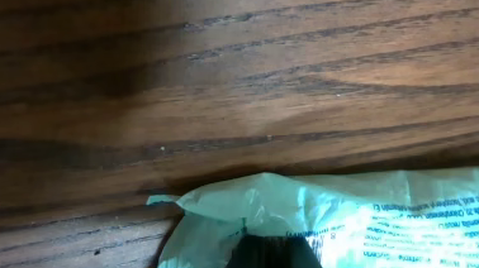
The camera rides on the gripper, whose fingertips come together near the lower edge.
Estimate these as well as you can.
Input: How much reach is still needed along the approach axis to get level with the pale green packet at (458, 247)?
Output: 7 millimetres.
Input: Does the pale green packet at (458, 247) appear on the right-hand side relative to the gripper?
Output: Yes.
